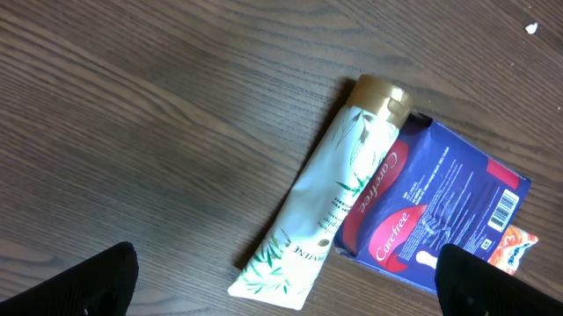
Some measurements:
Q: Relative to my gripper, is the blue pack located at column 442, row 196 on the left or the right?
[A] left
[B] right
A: [B]
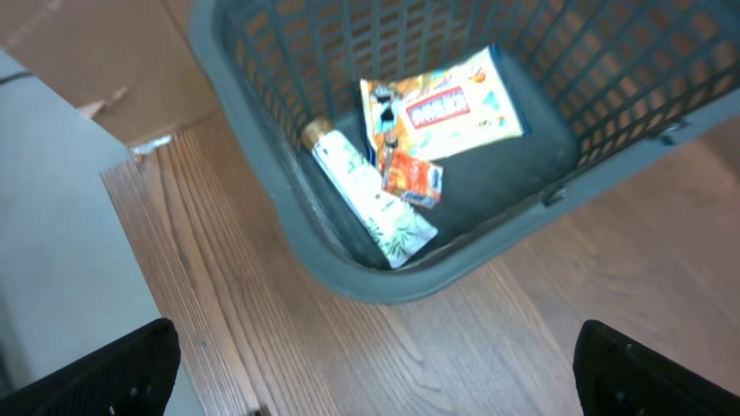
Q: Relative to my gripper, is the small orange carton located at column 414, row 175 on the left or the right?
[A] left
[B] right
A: [B]
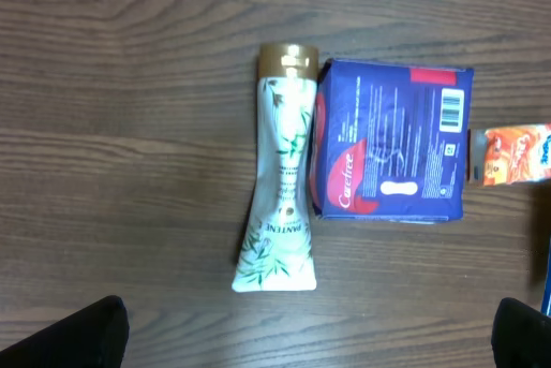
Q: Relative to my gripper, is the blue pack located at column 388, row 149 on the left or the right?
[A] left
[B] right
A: [B]
